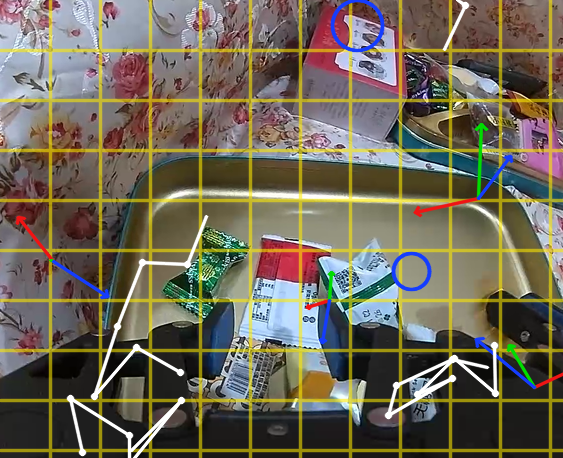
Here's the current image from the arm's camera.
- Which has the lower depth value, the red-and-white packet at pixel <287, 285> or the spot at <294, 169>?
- the red-and-white packet at pixel <287, 285>
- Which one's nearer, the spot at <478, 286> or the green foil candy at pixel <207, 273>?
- the green foil candy at pixel <207, 273>
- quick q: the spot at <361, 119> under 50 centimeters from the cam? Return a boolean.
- true
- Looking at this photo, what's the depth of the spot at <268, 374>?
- 18.2 centimeters
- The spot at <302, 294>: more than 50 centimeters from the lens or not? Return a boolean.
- false
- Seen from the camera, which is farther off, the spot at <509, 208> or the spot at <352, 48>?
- the spot at <352, 48>
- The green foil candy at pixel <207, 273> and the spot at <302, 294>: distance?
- 5.7 centimeters
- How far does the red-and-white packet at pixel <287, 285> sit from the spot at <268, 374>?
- 5.8 centimeters
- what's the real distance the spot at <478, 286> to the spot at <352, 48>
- 24.0 centimeters
